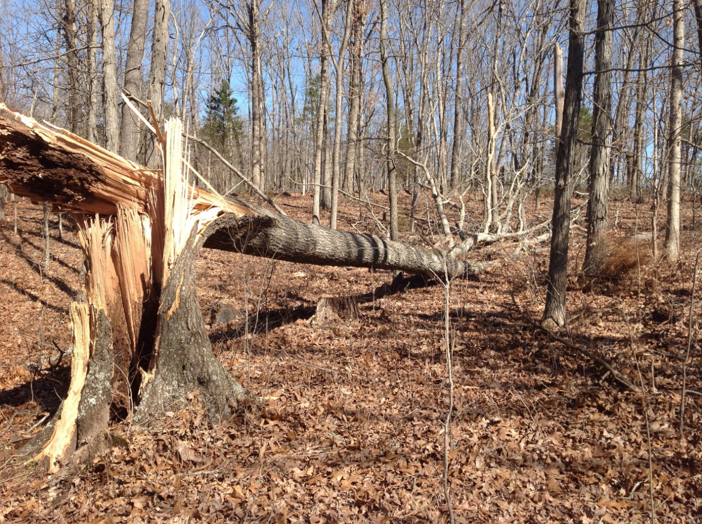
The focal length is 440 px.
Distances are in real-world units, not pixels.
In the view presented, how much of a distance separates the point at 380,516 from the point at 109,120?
7.69 m

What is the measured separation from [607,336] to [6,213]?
20.0 meters

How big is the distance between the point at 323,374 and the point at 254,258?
6.37 m

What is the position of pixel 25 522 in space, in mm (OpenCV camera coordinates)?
(-2413, 1929, 3266)

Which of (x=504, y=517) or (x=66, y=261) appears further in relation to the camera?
(x=66, y=261)

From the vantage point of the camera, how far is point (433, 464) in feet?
12.2

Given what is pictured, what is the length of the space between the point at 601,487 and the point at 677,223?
24.2ft

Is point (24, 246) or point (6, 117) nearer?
point (6, 117)

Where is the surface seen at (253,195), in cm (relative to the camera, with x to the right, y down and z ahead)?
(-422, -287, 1911)

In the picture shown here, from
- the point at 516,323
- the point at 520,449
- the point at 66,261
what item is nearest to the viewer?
the point at 520,449

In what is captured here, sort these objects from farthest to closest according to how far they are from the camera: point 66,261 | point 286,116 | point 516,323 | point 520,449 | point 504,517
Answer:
point 286,116 > point 66,261 > point 516,323 > point 520,449 > point 504,517

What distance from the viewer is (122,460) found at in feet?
12.2

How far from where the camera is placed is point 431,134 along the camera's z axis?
16625 mm

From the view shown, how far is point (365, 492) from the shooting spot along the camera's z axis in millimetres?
3420

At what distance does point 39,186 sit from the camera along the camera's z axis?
12.6 feet

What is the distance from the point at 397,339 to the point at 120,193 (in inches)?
160

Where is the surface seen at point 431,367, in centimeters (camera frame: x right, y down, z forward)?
(100, 132, 550)

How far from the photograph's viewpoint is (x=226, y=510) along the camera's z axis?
328 centimetres

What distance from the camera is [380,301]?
827 cm

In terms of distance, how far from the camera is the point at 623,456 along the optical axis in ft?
12.1

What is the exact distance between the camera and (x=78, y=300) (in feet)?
14.3

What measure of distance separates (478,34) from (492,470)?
40.7 ft

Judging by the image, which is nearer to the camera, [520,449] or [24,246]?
[520,449]
